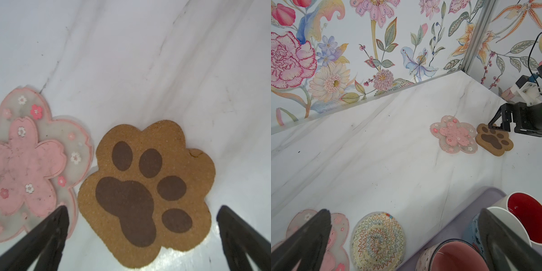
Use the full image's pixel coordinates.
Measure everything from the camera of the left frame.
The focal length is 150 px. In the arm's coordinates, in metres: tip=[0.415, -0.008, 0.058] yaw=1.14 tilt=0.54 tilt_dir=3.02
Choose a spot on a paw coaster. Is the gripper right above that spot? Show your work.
Paw coaster: pixel (146, 185)
Where the gripper would land: (148, 189)
Offset right in the image ≈ -0.002 m
Offset up in the image ≈ 0.004 m
Image right, in the arm's axes = (cos(yaw), sin(yaw)) = (cos(1.14), sin(1.14)) = (0.418, 0.909)
Image up, in the arm's axes = (-sin(yaw), cos(yaw)) = (-0.909, 0.418)
Move = offset right × image right + offset up × image up = -0.002 × (0.418, 0.909) + 0.004 × (-0.909, 0.418) = (-0.004, 0.000) m
Target = tip + move = (0.415, -0.008) + (-0.004, 0.000) = (0.411, -0.008) m
Length of the move = √((-0.004)² + 0.000²) = 0.004 m
Lined up (within 0.02 m)? 0.004 < 0.02, so yes
